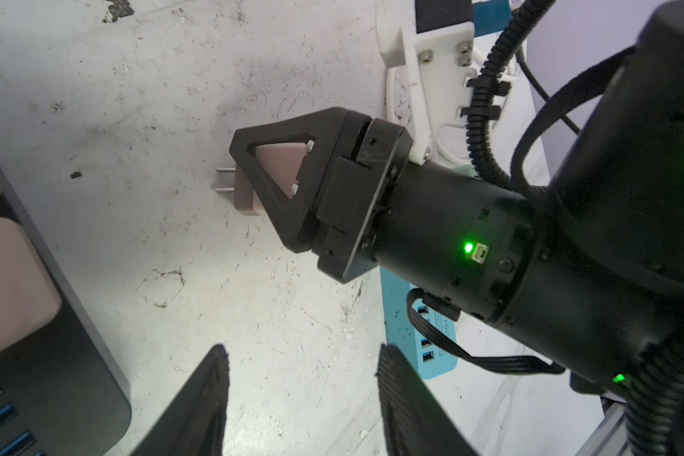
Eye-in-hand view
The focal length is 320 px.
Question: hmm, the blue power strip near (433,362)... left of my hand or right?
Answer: right

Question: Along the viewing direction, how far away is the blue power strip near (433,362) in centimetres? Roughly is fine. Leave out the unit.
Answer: 24

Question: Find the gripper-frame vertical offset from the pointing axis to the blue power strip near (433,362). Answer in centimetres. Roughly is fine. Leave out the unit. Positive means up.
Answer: -14

